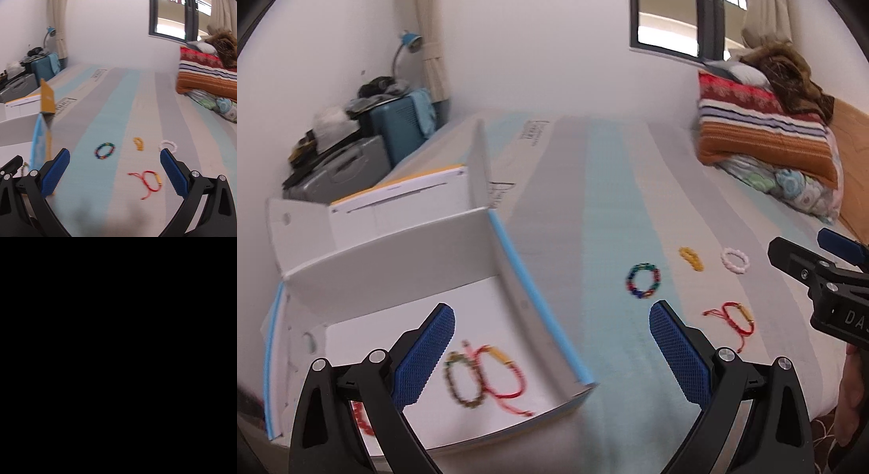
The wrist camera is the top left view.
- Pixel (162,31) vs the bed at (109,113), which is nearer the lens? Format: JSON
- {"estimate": "bed at (109,113)"}
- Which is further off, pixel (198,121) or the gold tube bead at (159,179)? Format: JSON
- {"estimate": "pixel (198,121)"}
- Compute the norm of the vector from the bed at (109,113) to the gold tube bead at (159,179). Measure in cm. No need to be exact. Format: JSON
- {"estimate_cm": 36}
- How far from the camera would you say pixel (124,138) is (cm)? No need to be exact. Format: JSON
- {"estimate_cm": 40}
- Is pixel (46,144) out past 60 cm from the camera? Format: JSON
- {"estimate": false}
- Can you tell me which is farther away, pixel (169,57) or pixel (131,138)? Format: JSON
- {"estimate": "pixel (169,57)"}
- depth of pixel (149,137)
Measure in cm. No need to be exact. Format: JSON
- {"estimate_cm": 41}
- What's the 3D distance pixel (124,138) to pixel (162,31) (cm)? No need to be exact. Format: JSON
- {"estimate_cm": 120}
